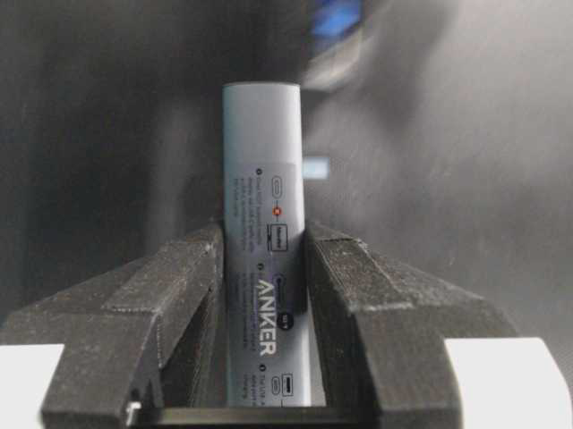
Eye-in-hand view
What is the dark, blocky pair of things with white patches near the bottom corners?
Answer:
Those are the fingers of the gripper.
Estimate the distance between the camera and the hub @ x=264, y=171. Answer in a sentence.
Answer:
That's 14.5 centimetres.
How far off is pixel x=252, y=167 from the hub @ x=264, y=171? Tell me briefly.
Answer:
Straight line: 0.3 centimetres.
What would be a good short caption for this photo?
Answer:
Gripper with a silver Anker device
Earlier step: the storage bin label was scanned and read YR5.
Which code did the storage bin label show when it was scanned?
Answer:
The storage bin label read YR5.
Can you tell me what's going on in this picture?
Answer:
A slim silver Anker device with a printed label sits between two dark gripper fingers, with a dark, blurry surface behind it.
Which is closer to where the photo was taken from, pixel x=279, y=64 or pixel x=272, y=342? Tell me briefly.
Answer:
pixel x=272, y=342
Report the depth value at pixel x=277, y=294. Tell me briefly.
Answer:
Maybe 14.2 centimetres.
